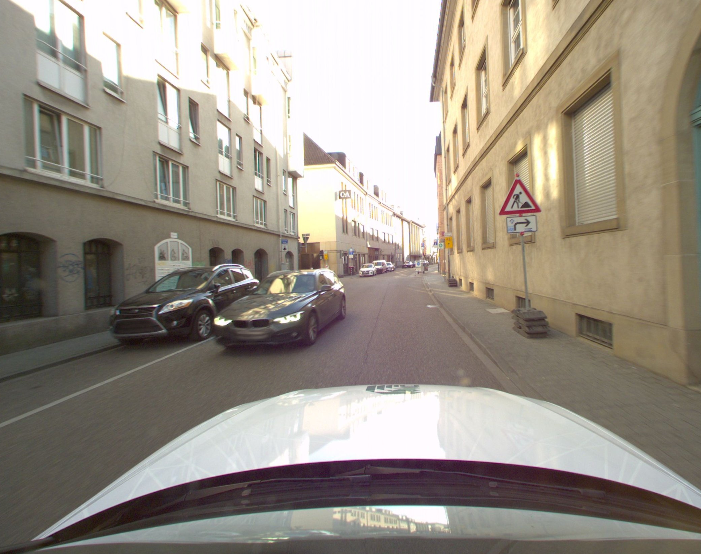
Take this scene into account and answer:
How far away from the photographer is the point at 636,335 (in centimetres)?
381

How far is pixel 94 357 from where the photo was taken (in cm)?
703

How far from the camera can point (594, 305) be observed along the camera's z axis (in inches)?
186

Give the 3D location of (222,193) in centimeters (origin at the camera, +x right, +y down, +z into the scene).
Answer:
(-578, -381, 1558)

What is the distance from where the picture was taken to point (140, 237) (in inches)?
407

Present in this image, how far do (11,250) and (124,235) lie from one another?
242 centimetres

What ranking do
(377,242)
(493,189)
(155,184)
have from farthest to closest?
(377,242) > (155,184) > (493,189)

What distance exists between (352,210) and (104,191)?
34.7 meters

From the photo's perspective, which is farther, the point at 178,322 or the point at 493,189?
the point at 493,189

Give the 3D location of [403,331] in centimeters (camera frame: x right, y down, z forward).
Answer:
(122, 119, 726)

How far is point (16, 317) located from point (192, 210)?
6035mm

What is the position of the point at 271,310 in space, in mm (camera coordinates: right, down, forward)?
(-1448, 606, 6385)

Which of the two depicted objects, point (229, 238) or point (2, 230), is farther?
point (229, 238)

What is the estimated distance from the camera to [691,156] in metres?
3.06

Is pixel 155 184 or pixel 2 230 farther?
pixel 155 184

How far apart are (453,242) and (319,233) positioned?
2071 cm

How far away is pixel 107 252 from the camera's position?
9830 mm

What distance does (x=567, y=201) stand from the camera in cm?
537

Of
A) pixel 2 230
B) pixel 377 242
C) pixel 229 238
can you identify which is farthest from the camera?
pixel 377 242

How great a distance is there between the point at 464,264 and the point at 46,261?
45.3ft

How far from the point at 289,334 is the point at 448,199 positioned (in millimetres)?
15349

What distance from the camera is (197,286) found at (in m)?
9.68

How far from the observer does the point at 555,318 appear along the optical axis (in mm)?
5971
